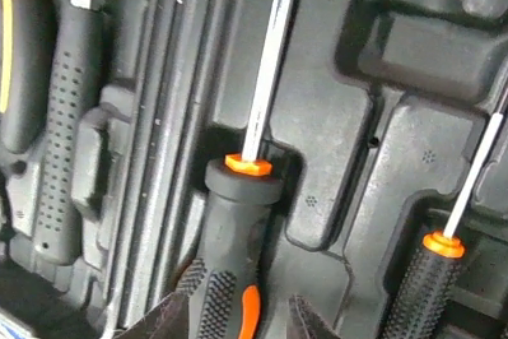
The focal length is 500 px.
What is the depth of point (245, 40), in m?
0.147
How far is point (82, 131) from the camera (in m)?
0.184
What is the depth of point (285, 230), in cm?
15.6
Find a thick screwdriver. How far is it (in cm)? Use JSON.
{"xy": [78, 54], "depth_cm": 18.4}
